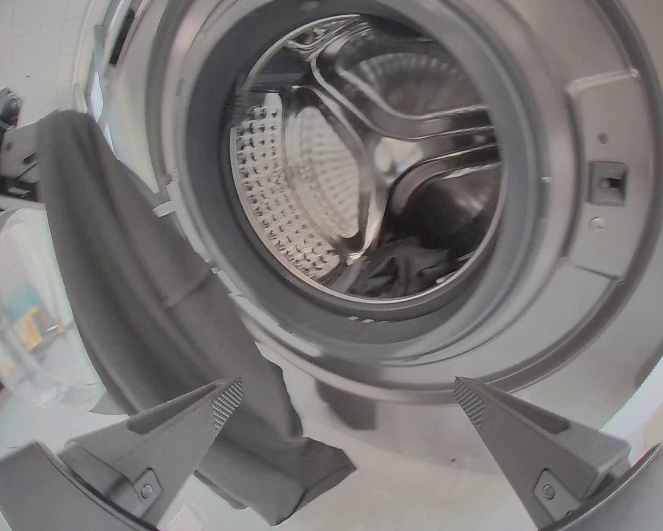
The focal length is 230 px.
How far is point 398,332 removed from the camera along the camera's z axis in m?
0.209

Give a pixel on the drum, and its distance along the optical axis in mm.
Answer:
[369, 183], 419 mm

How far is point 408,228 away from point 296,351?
0.304 metres

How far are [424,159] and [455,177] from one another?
0.062 m

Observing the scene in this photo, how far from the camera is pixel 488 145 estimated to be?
0.291 metres

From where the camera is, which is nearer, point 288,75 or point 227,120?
point 227,120

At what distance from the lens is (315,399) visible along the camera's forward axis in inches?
13.81

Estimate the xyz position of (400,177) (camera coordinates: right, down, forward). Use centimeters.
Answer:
(12.3, -15.8, 38.2)

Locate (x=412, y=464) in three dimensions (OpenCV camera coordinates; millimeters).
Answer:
(144, 368, 320)

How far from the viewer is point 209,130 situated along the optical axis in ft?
0.676

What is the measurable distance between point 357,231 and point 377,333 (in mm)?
316

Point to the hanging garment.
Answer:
[140, 296]

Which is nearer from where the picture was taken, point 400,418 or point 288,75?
point 400,418

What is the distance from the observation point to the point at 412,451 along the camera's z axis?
0.992 feet

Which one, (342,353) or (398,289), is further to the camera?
(398,289)

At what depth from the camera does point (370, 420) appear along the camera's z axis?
29.6cm

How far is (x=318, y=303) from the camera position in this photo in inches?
11.85

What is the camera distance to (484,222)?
1.171ft

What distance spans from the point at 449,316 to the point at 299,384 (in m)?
0.283
